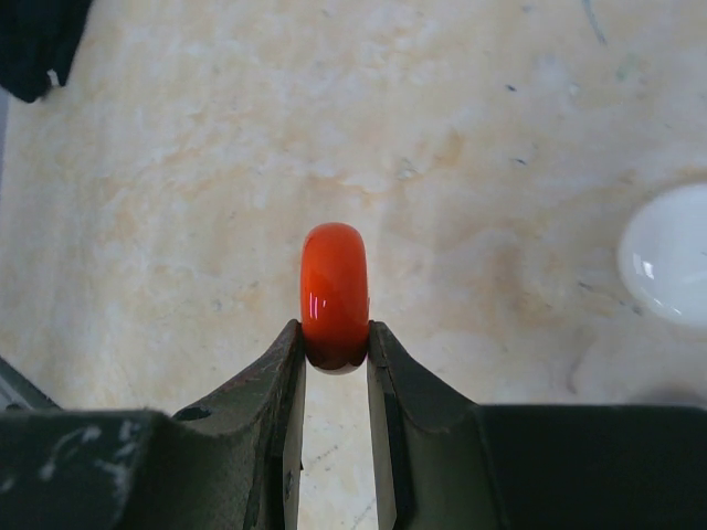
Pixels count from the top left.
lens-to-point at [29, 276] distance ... 53.0 cm
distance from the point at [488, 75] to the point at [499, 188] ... 5.4 cm
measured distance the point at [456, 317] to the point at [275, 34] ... 22.0 cm
